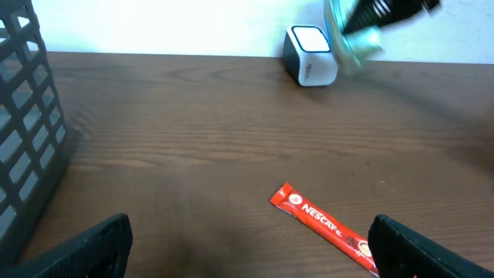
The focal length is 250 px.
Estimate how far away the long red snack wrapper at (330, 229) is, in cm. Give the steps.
True span ≈ 2.2 cm
Endpoints: (325, 237), (337, 220)
Span in the image = √((337 − 325)² + (237 − 220)²) = 21 px
Distance = focal length × true span / span in the image = 250 × 2.2 / 21 = 26.2 cm
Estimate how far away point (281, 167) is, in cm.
33.4
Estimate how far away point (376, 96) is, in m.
0.52
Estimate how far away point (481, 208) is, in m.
0.31
